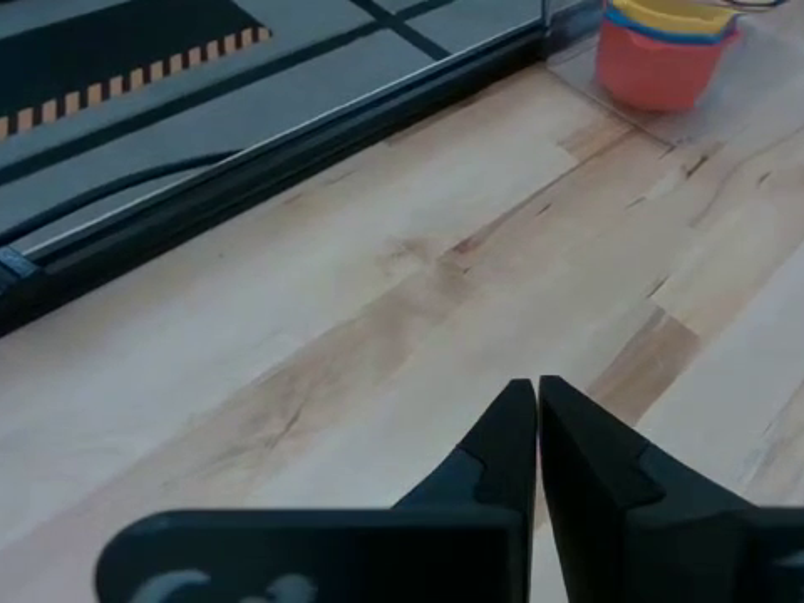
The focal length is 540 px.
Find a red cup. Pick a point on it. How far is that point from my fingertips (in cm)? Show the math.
Where the fingertips would meet: pixel (534, 402), depth ≈ 11.0 cm
Red cup: pixel (655, 72), depth ≈ 34.6 cm
Ahead = object depth - fingertip depth = 34.6 - 11.0 = 23.6 cm
Right of the fingertips ≈ 10.0 cm
Down from the fingertips ≈ -16.9 cm
Straight-line distance = sqrt(ahead^2 + right^2 + down^2) = sqrt(23.6^2 + 10.0^2 + (-16.9)^2) = 30.7 cm
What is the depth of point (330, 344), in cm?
25.8
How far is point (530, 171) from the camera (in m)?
0.34
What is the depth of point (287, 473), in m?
0.22
